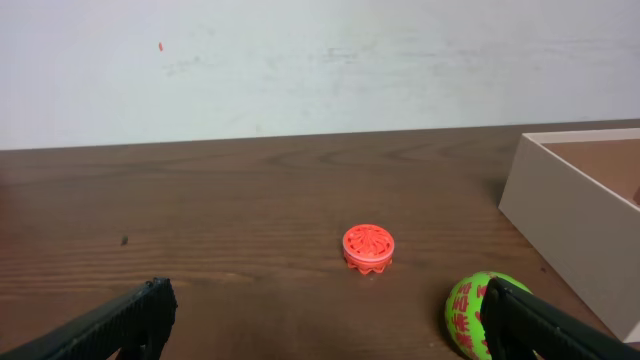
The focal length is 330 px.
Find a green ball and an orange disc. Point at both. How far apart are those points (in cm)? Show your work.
Green ball: pixel (465, 298), depth ≈ 23.2 cm
Orange disc: pixel (367, 240), depth ≈ 33.3 cm
Offset in the image plane ≈ 6.2 cm
Depth offset = 33.3 − 23.2 = 10.1 cm
Total distance = √(offset in the image plane² + depth offset²) = √(6.2² + 10.1²) = 11.9 cm
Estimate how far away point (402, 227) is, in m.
0.385
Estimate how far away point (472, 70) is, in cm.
58.2
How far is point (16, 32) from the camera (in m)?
0.502
